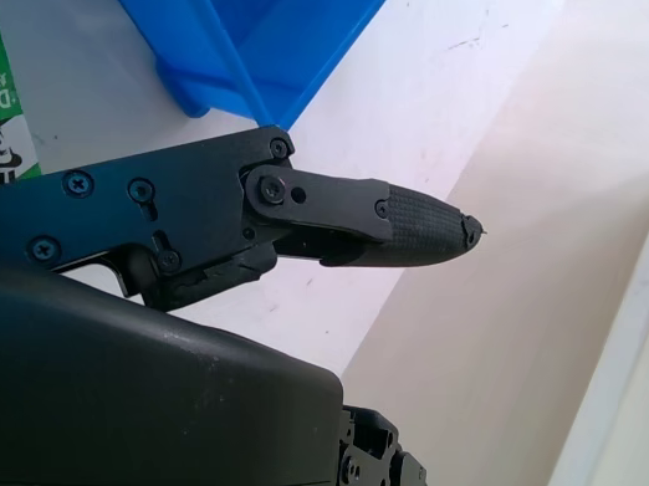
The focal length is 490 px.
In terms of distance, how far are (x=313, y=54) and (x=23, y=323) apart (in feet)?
0.895

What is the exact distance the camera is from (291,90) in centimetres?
28.3

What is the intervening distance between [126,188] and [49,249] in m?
0.014

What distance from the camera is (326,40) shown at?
300mm

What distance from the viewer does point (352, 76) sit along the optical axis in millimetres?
452

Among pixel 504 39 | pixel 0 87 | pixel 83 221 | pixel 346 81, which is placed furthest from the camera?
pixel 504 39

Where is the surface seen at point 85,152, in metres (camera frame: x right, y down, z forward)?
(-0.126, -0.048, 0.252)

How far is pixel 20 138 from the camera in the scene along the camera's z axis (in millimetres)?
195

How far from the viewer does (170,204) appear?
0.260 ft

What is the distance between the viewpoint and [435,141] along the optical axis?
64.7 cm

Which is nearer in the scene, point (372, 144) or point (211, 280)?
point (211, 280)

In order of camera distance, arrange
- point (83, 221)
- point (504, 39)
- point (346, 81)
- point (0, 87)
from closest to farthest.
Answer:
point (83, 221) → point (0, 87) → point (346, 81) → point (504, 39)

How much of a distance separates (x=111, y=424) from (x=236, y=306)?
1.241ft

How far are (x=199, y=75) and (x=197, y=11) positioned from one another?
0.179 feet

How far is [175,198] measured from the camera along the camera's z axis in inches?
3.15

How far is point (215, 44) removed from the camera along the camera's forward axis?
0.700ft

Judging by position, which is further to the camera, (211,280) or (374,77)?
(374,77)

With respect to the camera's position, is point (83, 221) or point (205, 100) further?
point (205, 100)

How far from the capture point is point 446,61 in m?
0.602

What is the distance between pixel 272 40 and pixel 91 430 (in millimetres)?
294

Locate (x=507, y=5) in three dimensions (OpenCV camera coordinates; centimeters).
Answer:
(25.8, -33.5, 69.6)

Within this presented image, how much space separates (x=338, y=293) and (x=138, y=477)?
521 mm

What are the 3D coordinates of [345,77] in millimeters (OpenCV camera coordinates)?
(18, -149, 444)
